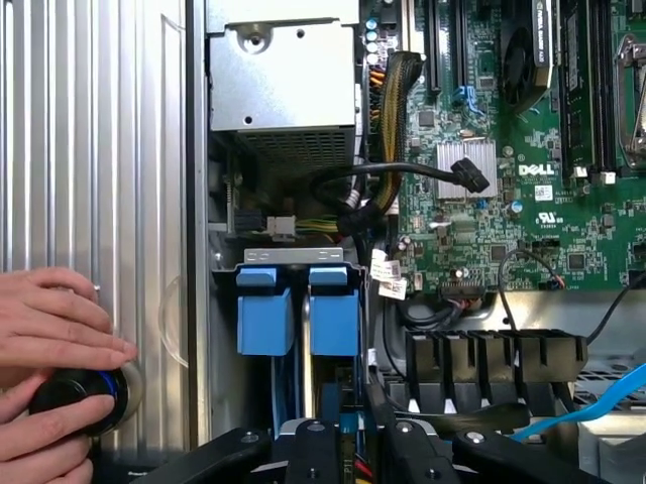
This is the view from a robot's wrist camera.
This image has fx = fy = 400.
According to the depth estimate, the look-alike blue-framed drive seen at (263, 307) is 18 cm from the camera.
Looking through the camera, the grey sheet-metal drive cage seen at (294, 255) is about 18 cm away.
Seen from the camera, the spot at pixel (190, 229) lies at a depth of 17 cm.
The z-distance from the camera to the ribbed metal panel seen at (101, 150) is 35 cm.
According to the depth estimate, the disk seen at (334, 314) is 18 cm from the camera.
